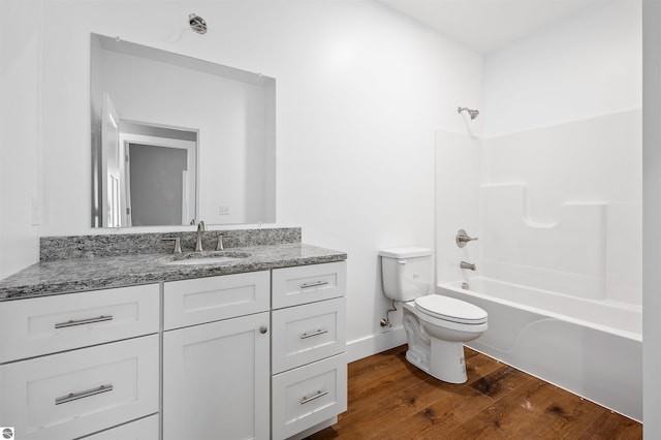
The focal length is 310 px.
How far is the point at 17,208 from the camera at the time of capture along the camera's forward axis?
112cm

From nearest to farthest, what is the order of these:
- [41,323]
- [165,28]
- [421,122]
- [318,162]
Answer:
[41,323] < [165,28] < [318,162] < [421,122]

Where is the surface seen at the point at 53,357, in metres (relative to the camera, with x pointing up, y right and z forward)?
(-0.42, -0.84, 0.93)

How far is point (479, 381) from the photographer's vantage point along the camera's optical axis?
2.00 meters

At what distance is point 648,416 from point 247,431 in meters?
1.49

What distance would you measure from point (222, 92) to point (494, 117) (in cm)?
258

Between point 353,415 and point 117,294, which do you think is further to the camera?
point 353,415

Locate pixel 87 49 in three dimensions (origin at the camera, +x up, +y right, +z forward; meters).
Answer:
(0.79, -1.12, 1.42)

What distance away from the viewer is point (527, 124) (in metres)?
2.79

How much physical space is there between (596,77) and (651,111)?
1.74 m

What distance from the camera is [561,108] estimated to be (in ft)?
8.42

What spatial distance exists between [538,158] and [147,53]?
117 inches

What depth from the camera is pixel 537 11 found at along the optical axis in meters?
2.46

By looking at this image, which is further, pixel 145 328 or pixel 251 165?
pixel 251 165

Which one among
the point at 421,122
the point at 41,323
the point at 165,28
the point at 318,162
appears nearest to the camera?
the point at 41,323

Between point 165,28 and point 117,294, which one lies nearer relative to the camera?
point 117,294

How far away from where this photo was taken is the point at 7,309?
2.90 ft

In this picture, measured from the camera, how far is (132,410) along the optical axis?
106cm

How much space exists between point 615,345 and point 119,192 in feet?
8.97

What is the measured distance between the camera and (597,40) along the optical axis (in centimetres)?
236

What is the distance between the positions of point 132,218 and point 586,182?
309cm

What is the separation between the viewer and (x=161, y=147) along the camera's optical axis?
63.4 inches

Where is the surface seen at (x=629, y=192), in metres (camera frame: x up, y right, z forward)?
(0.19, 2.09, 2.16)
